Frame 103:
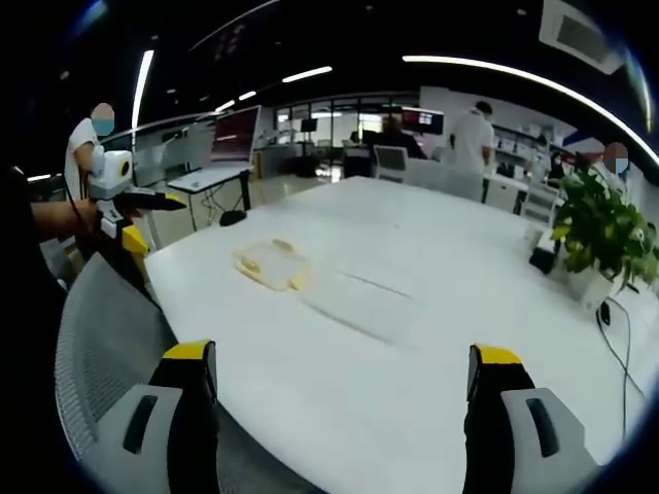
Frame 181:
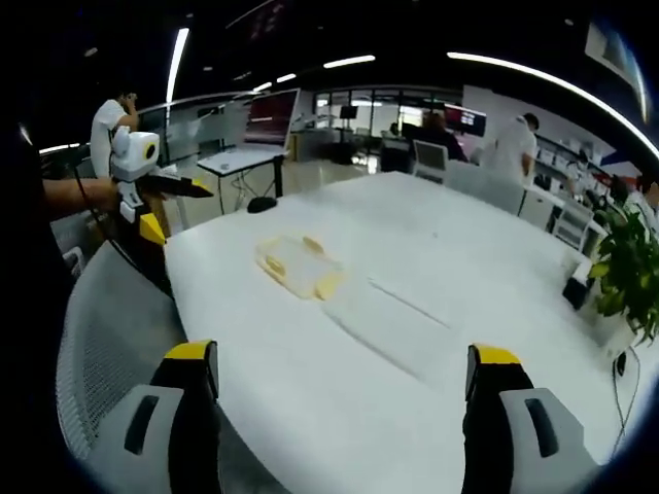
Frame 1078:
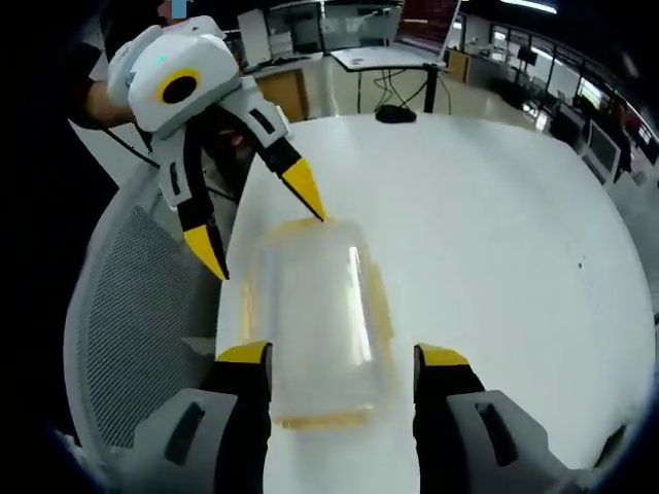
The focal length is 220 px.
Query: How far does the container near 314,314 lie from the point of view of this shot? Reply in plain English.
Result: Roughly 22.9 cm from the viewpoint.
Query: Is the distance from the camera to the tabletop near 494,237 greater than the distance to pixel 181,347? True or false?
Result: true
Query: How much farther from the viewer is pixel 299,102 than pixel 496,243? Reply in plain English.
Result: That's about 133.4 cm.
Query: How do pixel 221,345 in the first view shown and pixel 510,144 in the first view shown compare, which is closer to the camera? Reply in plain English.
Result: Pixel 221,345 in the first view shown sits closer.
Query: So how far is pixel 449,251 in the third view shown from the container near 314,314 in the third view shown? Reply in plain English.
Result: ~18.1 cm
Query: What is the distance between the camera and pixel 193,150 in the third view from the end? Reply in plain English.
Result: Around 447.4 cm.
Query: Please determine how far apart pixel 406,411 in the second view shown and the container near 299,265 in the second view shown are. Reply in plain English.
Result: Looks like 31.6 cm.
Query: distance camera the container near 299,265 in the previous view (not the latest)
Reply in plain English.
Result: 42.0 cm from the camera.
